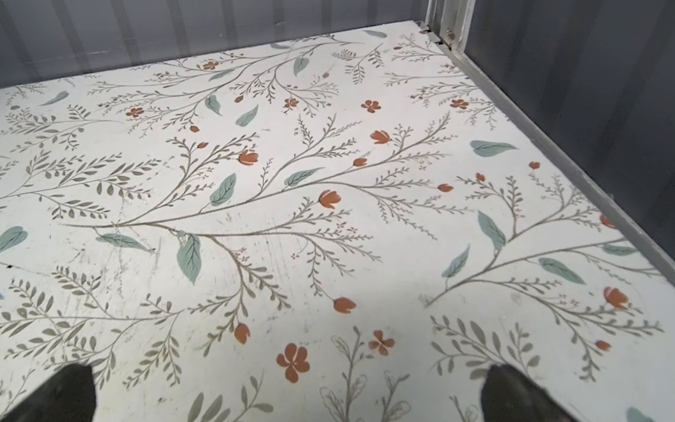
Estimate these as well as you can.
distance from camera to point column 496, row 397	4.2 in.
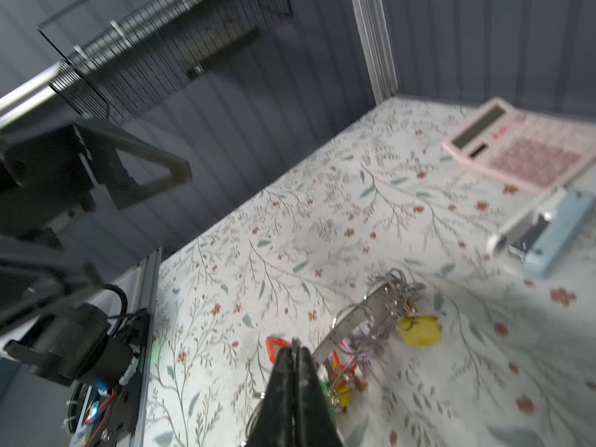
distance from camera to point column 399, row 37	22.8 in.
